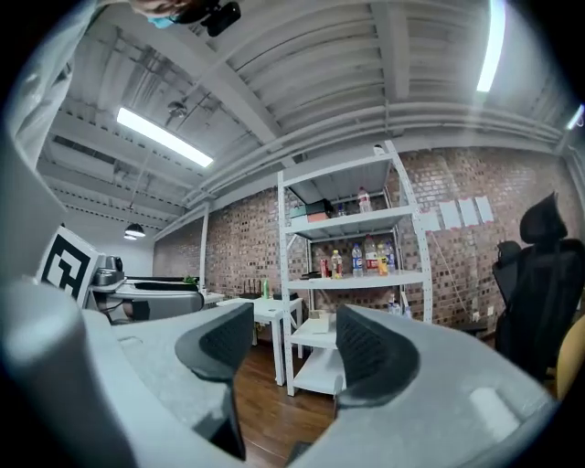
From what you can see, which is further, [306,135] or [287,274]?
[306,135]

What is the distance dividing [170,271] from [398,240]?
17.705 feet

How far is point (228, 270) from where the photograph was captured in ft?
7.08

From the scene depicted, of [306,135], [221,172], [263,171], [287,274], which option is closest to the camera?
[287,274]

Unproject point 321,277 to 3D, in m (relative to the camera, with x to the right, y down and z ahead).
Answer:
(0.211, 0.354, 1.070)

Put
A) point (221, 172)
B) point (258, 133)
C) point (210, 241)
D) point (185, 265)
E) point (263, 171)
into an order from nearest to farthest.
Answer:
point (258, 133)
point (221, 172)
point (263, 171)
point (210, 241)
point (185, 265)

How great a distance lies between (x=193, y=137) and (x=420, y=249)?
9.121ft

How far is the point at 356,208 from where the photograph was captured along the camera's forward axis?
1.47 meters

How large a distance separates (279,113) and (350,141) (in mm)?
1021

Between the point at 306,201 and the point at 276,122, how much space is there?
1.17m

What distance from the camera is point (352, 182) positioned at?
1186 mm

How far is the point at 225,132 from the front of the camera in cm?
156.3

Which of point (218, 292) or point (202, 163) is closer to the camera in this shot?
point (202, 163)

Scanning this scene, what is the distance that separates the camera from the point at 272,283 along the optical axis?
5.721ft

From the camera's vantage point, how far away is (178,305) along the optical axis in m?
0.11

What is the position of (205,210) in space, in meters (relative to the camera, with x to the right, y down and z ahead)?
(-1.848, -0.468, 2.535)

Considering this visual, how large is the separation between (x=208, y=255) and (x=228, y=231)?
0.74m

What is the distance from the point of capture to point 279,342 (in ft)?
3.23

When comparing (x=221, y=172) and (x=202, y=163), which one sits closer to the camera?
(x=202, y=163)

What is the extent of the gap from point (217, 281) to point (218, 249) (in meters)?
0.61

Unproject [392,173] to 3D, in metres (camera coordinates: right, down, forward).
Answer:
(1.128, -0.697, 1.331)

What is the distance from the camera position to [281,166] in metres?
2.06

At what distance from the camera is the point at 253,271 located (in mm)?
1915
